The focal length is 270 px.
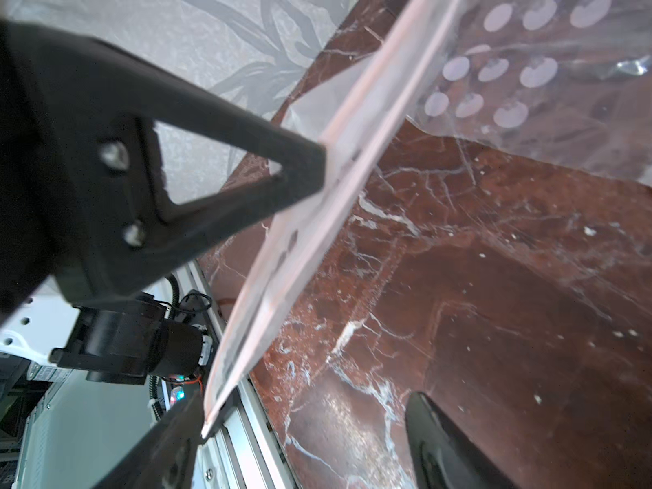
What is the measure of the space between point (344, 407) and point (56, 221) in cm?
24.0

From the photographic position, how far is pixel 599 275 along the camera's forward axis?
0.643 ft

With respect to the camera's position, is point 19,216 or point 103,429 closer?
point 19,216

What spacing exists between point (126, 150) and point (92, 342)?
266mm

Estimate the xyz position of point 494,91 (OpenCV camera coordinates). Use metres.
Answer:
(0.160, -0.137, 0.281)

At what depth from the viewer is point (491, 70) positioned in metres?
0.290

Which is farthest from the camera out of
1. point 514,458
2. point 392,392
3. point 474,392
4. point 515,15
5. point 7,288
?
point 515,15

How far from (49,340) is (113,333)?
0.158 feet

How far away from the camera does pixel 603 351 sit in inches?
7.12

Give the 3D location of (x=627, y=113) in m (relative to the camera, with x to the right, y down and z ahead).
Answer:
(0.217, -0.089, 0.221)

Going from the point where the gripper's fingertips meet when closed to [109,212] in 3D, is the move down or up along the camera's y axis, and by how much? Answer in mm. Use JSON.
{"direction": "up", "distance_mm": 59}

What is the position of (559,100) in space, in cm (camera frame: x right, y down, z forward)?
(19.3, -11.2, 24.9)

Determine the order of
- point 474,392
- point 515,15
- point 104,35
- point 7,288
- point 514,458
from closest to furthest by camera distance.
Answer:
1. point 7,288
2. point 514,458
3. point 474,392
4. point 515,15
5. point 104,35

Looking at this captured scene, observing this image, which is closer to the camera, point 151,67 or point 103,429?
point 151,67

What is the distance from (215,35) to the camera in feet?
1.548

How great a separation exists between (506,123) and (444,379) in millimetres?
217

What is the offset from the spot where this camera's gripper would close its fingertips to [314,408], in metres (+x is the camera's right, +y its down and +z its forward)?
(-0.004, 0.091, 0.160)

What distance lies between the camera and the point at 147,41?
1.384 ft

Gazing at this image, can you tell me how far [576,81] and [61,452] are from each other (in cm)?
85.4

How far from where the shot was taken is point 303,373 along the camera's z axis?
0.274m

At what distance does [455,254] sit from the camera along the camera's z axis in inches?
9.72

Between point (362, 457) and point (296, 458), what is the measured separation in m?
0.064

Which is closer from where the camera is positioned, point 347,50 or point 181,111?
point 181,111

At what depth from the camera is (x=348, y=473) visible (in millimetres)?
220

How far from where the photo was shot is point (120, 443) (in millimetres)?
372

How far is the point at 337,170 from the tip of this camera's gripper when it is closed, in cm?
7.8

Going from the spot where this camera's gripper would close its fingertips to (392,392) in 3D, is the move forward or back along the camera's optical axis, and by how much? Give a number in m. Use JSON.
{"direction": "forward", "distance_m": 0.133}
